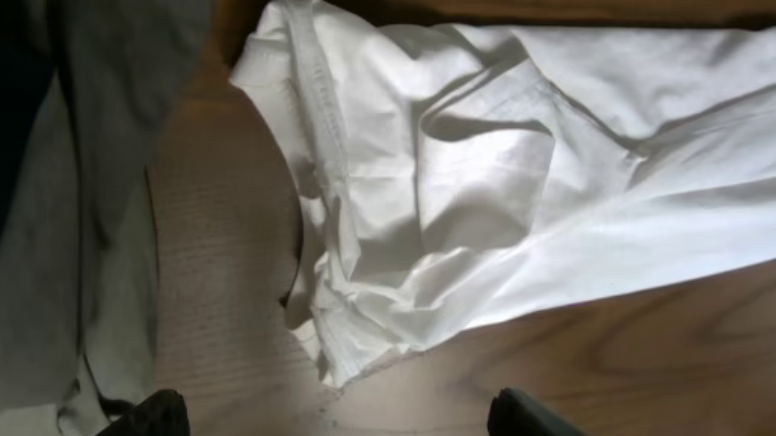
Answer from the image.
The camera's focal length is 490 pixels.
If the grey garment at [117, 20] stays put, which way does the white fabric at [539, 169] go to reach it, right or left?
Left.
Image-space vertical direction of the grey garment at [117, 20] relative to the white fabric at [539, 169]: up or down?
Up.
